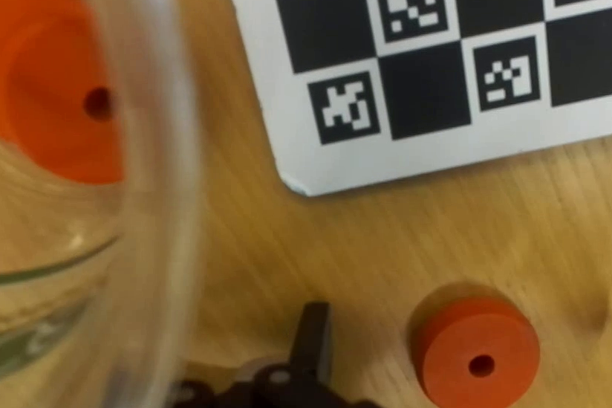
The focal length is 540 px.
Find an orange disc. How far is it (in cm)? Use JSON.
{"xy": [460, 382], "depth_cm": 16.2}
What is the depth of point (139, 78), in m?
0.128
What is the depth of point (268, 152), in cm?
14.2
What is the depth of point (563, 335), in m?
0.172
